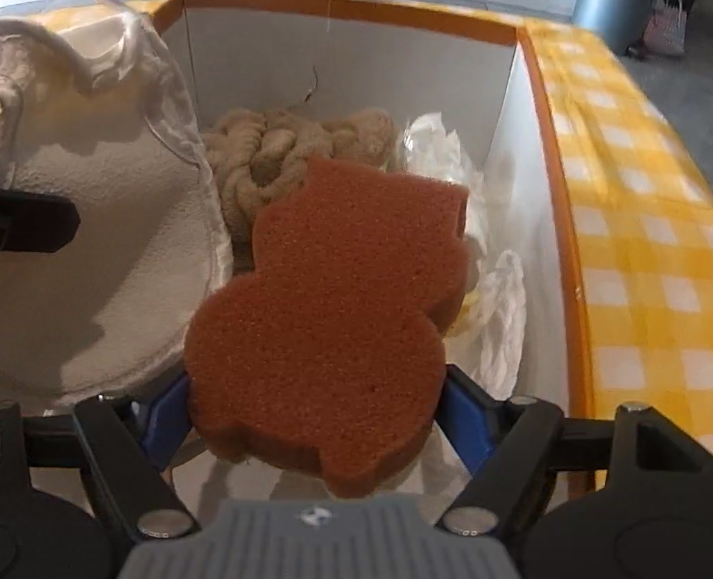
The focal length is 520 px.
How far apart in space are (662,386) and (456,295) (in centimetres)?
19.1

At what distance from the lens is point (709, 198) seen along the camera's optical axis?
0.345 meters

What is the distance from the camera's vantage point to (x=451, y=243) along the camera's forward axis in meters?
0.139

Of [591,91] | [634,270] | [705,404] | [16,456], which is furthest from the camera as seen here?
[591,91]

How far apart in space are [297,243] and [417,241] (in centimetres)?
3.2

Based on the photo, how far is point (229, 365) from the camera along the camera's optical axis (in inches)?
4.59

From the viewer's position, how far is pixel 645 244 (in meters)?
0.308

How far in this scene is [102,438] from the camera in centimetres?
7.5

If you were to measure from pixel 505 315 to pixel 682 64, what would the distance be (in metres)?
1.820

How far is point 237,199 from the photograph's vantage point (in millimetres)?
214

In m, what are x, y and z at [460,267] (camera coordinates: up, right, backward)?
(0.006, 0.027, -0.135)

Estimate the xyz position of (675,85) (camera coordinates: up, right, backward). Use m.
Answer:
(0.611, 1.014, -1.313)

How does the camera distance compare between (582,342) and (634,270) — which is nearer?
(582,342)

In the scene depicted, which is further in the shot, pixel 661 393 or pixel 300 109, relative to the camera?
pixel 300 109

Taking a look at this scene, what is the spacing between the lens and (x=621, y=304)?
0.915ft

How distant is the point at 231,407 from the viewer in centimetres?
11.1

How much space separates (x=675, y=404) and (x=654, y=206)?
0.517 feet

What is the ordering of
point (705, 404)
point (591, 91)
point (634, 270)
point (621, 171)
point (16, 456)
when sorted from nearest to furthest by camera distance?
point (16, 456) → point (705, 404) → point (634, 270) → point (621, 171) → point (591, 91)

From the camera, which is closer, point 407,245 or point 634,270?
point 407,245

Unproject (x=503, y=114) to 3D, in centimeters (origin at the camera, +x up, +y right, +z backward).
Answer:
(10.3, 8.9, -28.8)

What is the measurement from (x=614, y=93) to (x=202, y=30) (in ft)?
1.221

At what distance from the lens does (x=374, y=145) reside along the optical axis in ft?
0.800

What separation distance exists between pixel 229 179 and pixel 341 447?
0.153m
